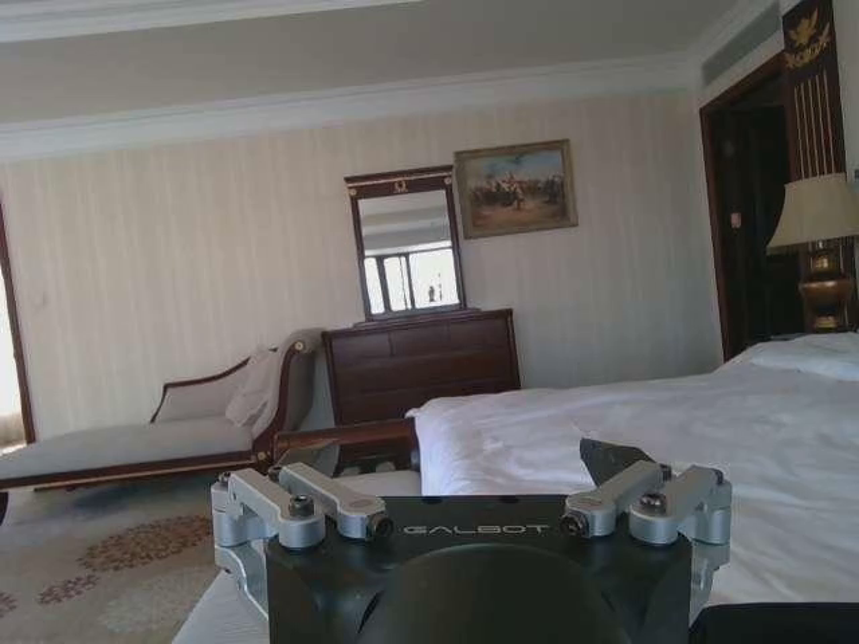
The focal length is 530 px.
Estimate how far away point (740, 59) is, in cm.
322.0
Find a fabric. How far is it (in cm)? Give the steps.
Position in the image: (246, 405)
Opposite edges: (237, 426), (272, 352)
Apparent size = sqrt((272 - 237)**2 + (426 - 352)**2) = 82 px
Physical size ~ 47.7 cm
Distance = focal length * physical size / apparent size = 530 * 47.7 / 82 = 308.3 cm
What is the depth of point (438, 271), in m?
3.65
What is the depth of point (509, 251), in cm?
370.2
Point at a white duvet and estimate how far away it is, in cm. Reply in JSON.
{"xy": [771, 419], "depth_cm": 107.5}
